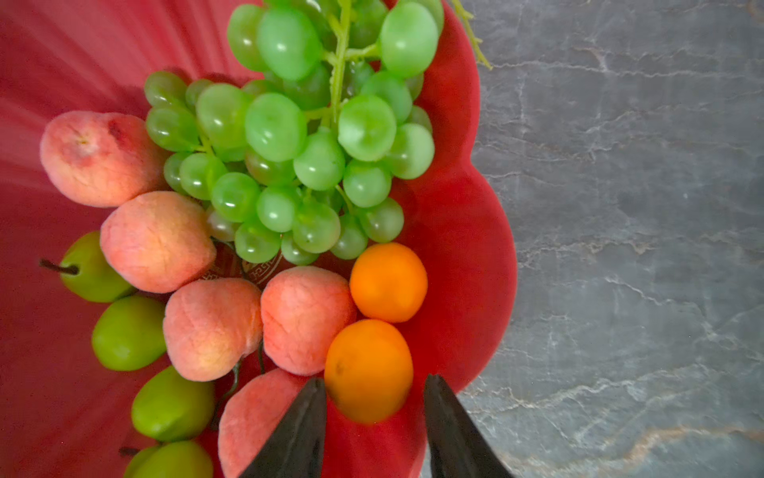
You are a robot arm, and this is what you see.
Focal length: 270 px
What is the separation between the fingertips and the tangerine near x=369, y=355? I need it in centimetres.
1.5 centimetres, roughly.

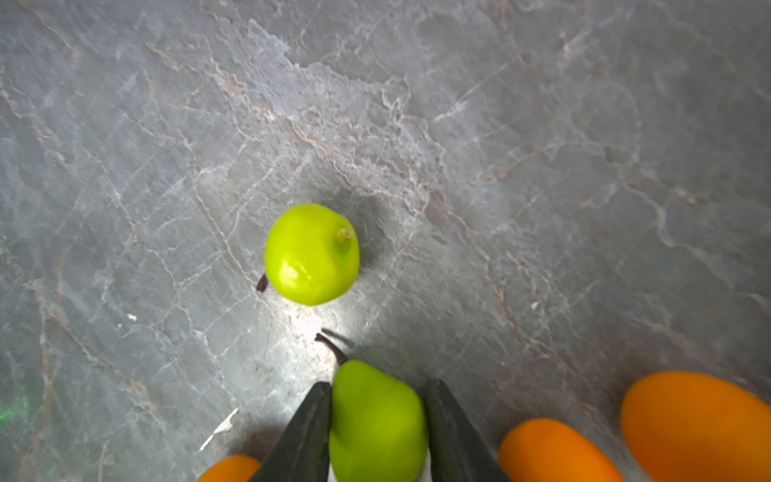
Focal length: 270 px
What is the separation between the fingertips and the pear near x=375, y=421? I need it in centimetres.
2.0 centimetres, roughly.

